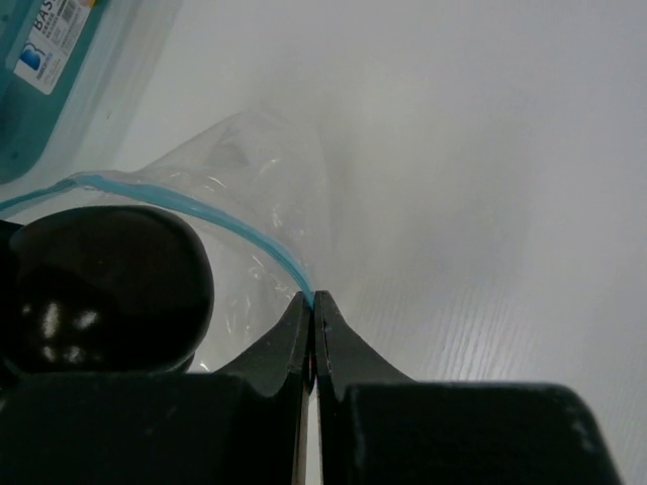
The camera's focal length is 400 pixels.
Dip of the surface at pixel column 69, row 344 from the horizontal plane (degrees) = 14
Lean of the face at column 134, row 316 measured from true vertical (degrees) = 49
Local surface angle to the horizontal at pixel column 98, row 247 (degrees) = 30
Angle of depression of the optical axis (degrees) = 80
